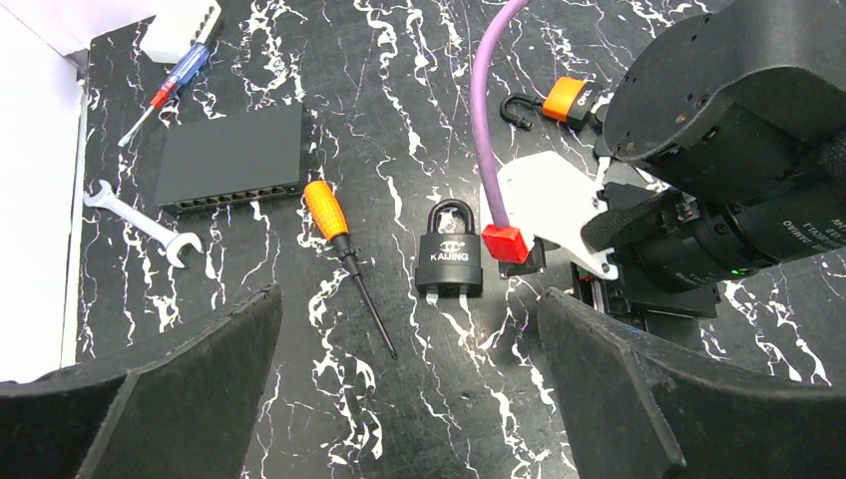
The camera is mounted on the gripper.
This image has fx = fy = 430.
**Question:** Next: overall length of the black box. A rough figure will do. Use a full sentence.
**Answer:** Measured along its longest side, the black box is about 16 cm.

**Question:** Which one is more distant from the lens: the orange-handled screwdriver at 327,215 or the wrench? Use a full sentence.
**Answer:** Between the orange-handled screwdriver at 327,215 and the wrench, the one lying at greater depth is the wrench.

